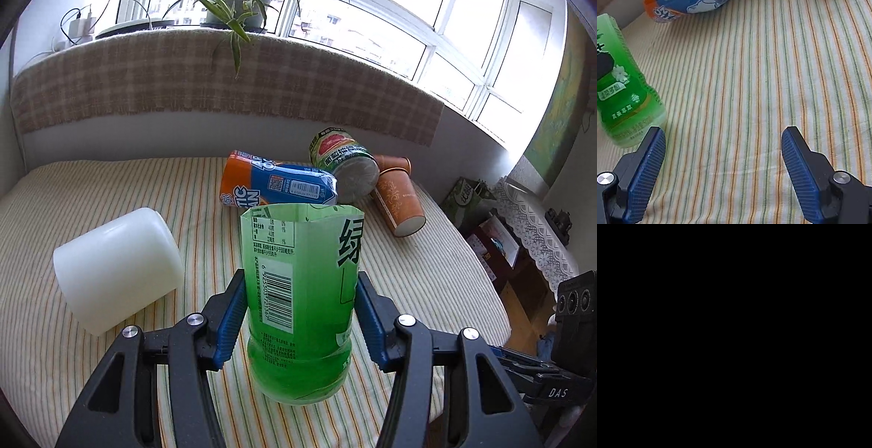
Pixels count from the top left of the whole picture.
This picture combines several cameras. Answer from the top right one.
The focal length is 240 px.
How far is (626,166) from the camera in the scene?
0.280 ft

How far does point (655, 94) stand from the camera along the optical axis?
8.24 inches

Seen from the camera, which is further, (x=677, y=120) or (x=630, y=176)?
(x=677, y=120)

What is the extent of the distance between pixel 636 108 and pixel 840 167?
163mm

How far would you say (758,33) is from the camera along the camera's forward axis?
230mm

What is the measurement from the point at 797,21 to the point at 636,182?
0.625ft

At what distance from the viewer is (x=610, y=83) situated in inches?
7.13

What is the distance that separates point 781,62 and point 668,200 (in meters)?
0.159

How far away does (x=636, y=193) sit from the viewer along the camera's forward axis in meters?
0.076

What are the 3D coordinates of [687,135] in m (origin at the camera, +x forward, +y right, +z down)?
(0.229, -0.045, 0.023)

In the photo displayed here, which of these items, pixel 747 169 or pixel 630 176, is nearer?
pixel 630 176

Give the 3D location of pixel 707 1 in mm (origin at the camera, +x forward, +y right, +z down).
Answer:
(258, -32, -128)

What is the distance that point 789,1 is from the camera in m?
0.221

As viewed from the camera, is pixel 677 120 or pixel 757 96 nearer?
pixel 757 96

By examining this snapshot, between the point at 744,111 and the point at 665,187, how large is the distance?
105 millimetres

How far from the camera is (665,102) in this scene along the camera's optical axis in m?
0.271

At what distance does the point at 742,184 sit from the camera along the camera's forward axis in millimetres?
174
